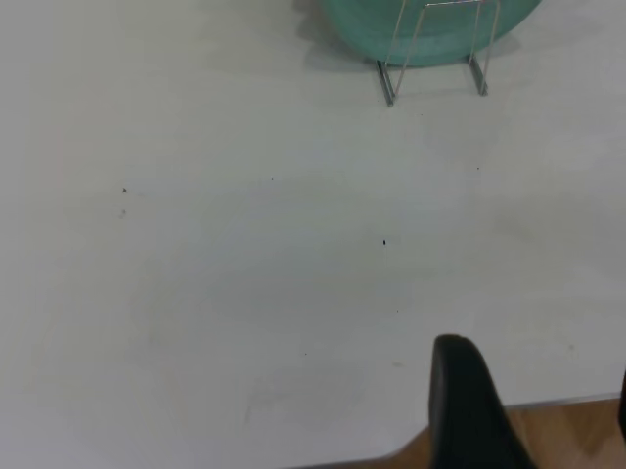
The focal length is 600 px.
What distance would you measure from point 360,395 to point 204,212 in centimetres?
18.3

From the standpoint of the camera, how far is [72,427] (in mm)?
392

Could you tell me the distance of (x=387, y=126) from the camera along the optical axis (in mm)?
497

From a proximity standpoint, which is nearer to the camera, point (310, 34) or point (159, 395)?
point (159, 395)

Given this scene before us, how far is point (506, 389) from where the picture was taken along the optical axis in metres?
0.399

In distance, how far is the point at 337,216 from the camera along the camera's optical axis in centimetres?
46.0

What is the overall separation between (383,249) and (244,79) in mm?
201

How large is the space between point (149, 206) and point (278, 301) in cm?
13.0

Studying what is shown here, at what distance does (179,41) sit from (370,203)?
0.779 ft

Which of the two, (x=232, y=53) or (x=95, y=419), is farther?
(x=232, y=53)

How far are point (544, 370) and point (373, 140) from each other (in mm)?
219

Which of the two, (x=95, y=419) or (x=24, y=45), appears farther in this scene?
(x=24, y=45)

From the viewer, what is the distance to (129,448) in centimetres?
38.4

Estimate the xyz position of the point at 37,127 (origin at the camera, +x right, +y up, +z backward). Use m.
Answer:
(-0.235, 0.096, -0.503)

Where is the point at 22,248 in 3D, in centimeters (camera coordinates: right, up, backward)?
(-22.2, -0.5, -45.3)

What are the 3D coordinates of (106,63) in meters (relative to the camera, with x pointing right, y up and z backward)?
(-0.189, 0.159, -0.534)

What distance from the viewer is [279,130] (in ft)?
1.633

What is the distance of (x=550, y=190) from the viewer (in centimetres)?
46.5

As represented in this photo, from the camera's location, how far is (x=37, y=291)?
43.7 cm

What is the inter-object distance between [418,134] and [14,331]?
338 mm

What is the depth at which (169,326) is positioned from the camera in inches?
16.66
